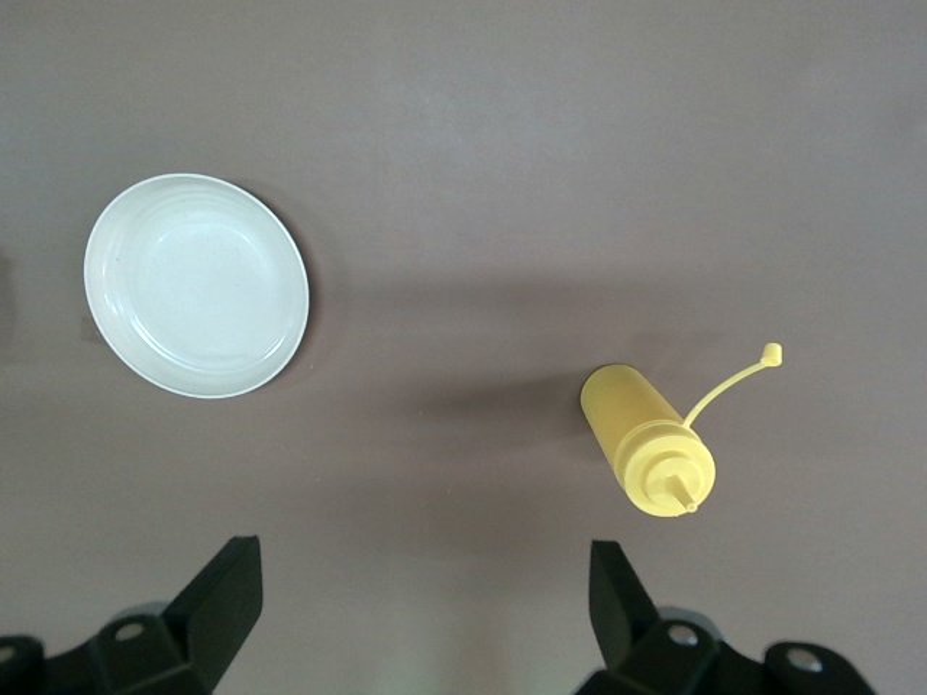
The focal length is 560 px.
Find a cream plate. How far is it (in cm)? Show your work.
Position in the image: (197, 285)
Endpoints: (86, 285), (307, 285)
Apparent size = 307 - 86 = 221 px
Actual size ≈ 20.0 cm
Distance from the camera = focal length × actual size / apparent size = 560 × 20.0 / 221 = 50.7 cm
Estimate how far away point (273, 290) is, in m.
0.51
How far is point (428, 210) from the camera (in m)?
0.49
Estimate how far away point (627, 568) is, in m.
0.13
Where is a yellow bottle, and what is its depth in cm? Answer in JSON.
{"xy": [661, 462], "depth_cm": 36.2}
